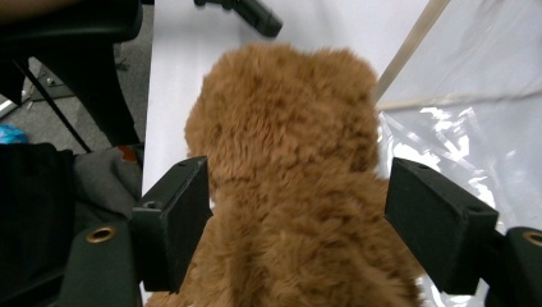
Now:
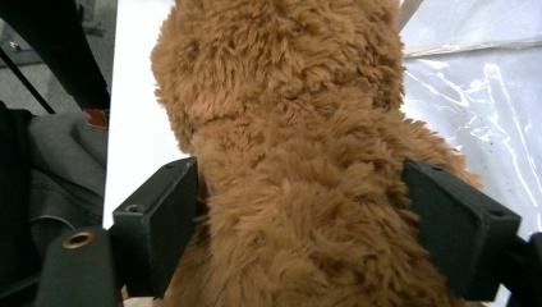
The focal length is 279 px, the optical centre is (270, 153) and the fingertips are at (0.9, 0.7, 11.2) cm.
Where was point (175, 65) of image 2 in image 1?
[204, 139]
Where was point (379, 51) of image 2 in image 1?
[355, 127]
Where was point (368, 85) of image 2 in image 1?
[346, 154]
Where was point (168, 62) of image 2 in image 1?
[198, 135]
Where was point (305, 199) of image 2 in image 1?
[294, 246]
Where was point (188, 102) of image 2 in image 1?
[213, 166]
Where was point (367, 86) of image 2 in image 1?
[345, 155]
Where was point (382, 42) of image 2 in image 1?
[358, 119]
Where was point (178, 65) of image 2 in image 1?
[206, 139]
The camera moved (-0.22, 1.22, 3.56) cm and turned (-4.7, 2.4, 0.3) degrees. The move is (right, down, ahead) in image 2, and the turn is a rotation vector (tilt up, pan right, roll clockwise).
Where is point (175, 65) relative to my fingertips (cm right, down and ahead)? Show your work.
Same point in image 1: (204, 139)
Lens distortion: small
With the camera's turn undone = (204, 139) rotated by (4.7, -2.4, -0.3) degrees = (191, 116)
Shift in y = 116 - 65 = 51 px
Pixels from centre = 116 - 153 = -37 px
Depth = (focal length · move down - pixels from centre · move ahead) / shift = (279 · 1.22 - (-37) · 3.56) / 51 = (340.38 - (-131.72)) / 51 = 472.1 / 51 = 9.3 cm
Right of the camera = (x - centre x) · depth / focal length = (175 - 270) · 9.3 / 279 = -3.2 cm
Down from the camera = (y - centre y) · depth / focal length = (65 - 153) · 9.3 / 279 = -2.9 cm
Offset = (right, down, depth) - fingertips = (-3.2, -2.9, 9.3) - (0.9, 0.7, 11.2) = (-4.1, -3.6, -1.9) cm
If I closed now, would that point be between the fingertips? no
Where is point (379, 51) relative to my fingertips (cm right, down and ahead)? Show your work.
Same point in image 1: (355, 127)
Lens distortion: small
With the camera's turn undone = (355, 127) rotated by (4.7, -2.4, -0.3) degrees = (343, 104)
Shift in y = 104 - 51 = 53 px
Pixels from centre = 104 - 153 = -49 px
Depth = (focal length · move down - pixels from centre · move ahead) / shift = (279 · 1.22 - (-49) · 3.56) / 53 = (340.38 - (-174.44)) / 53 = 514.82 / 53 = 9.7 cm
Right of the camera = (x - centre x) · depth / focal length = (379 - 270) · 9.7 / 279 = 3.8 cm
Down from the camera = (y - centre y) · depth / focal length = (51 - 153) · 9.7 / 279 = -3.5 cm
Offset = (right, down, depth) - fingertips = (3.8, -3.5, 9.7) - (0.9, 0.7, 11.2) = (2.9, -4.2, -1.5) cm
If I closed now, would that point be between the fingertips? no
